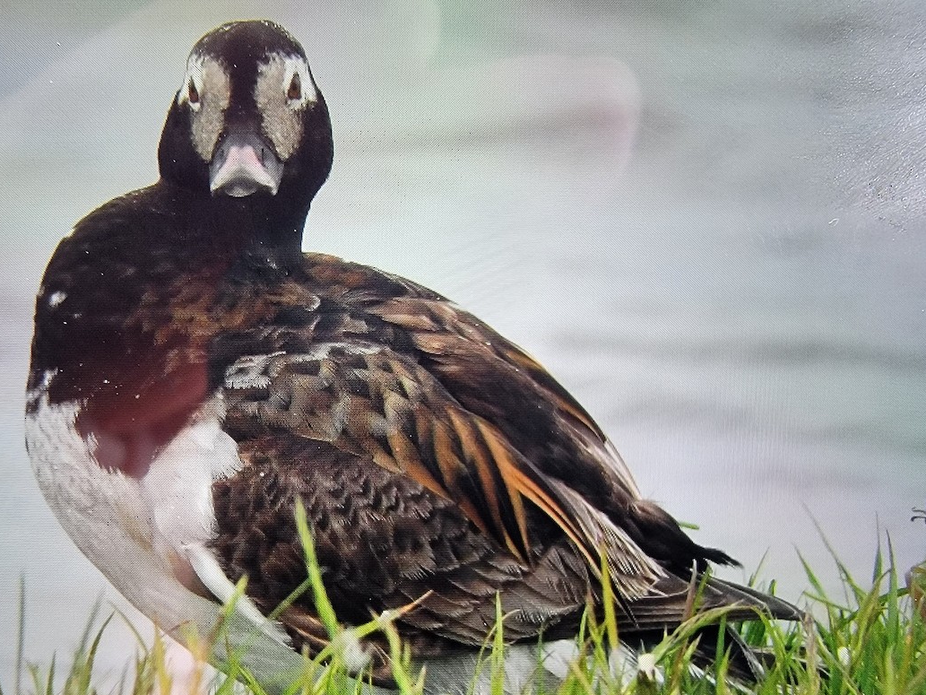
- How far away from the viewer does the duck at pixel (326, 424) sit (cm)?
= 44.0
